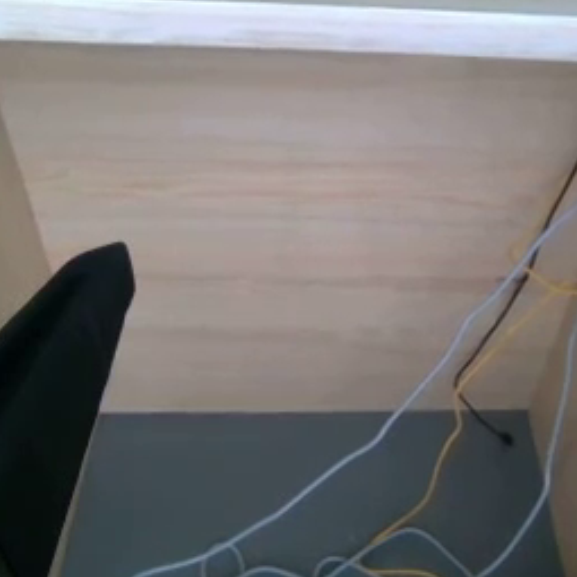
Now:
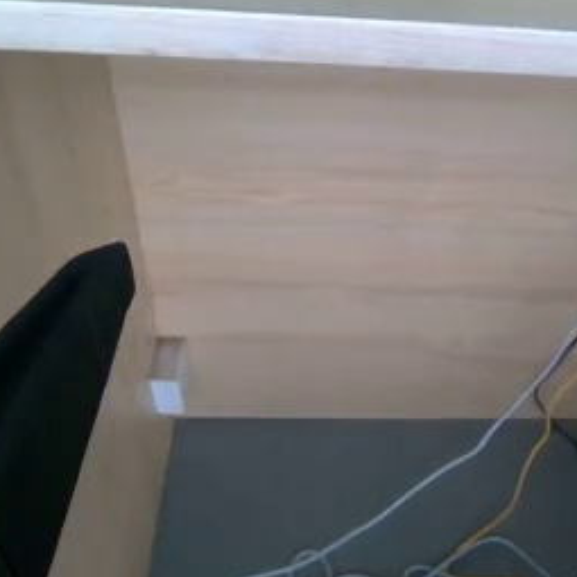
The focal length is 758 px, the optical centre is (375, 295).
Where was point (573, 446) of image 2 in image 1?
[497, 438]
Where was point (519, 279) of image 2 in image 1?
[423, 269]
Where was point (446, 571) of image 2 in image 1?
[359, 562]
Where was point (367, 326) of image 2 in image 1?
[277, 318]
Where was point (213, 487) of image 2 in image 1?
[130, 480]
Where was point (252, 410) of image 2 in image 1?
[173, 403]
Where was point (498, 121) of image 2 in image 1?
[380, 109]
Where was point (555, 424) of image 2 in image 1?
[473, 415]
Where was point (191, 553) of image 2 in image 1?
[103, 545]
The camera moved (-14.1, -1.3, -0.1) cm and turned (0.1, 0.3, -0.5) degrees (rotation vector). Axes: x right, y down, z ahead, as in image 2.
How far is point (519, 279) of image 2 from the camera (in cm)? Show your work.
Same point in image 1: (423, 269)
Lens distortion: small
With the camera's turn undone = (423, 269) rotated by (-0.1, -0.3, 0.5) degrees = (419, 271)
Shift in x = 419 − 519 = -100 px
Pixels from centre = 419 − 375 = 44 px
Depth = (focal length × move right − pixels from centre × move ahead) / shift = (758 × (-14.1) − 44 × (-0.1)) / (-100) = (-10687.8 − (-4.4)) / (-100) = -10683.4 / (-100) = 106.8 cm
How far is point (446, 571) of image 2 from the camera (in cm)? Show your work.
Same point in image 1: (359, 562)
Lens distortion: small
With the camera's turn undone = (359, 562) rotated by (-0.1, -0.3, 0.5) degrees = (353, 563)
Shift in x = 353 − 446 = -93 px
Pixels from centre = 353 − 375 = -22 px
Depth = (focal length × move right − pixels from centre × move ahead) / shift = (758 × (-14.1) − (-22) × (-0.1)) / (-93) = (-10687.8 − 2.2) / (-93) = -10690 / (-93) = 114.9 cm
